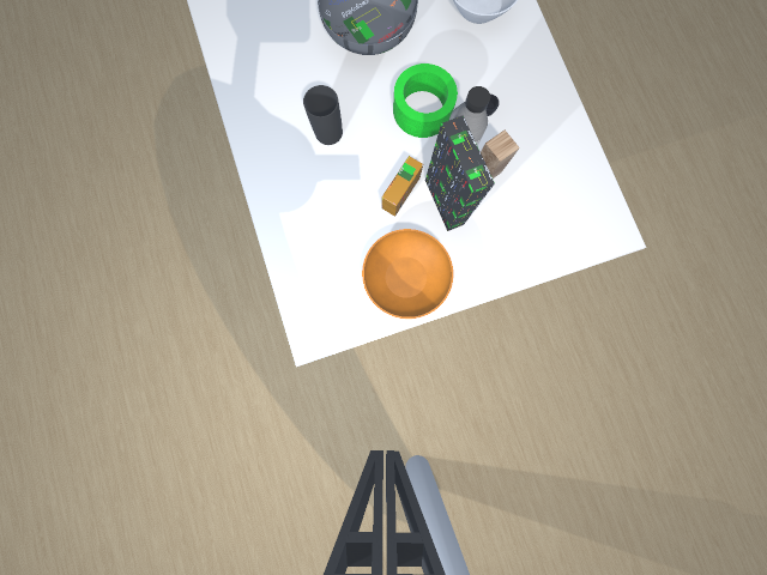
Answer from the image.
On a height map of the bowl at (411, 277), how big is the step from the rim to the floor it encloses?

~4 cm

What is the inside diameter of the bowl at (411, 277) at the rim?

~14 cm

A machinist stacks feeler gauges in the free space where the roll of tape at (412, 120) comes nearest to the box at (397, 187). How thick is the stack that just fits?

~7 cm

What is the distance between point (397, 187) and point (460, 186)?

~13 cm

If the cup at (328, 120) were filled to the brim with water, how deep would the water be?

~8 cm

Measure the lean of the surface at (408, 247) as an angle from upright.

~55 deg

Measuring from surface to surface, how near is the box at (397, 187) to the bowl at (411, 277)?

~4 cm

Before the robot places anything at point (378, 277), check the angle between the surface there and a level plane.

~33 deg

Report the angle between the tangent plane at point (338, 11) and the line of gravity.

~56 deg

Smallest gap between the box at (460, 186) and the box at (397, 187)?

~1 cm

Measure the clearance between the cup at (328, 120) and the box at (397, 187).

~13 cm

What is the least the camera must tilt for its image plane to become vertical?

~82 deg

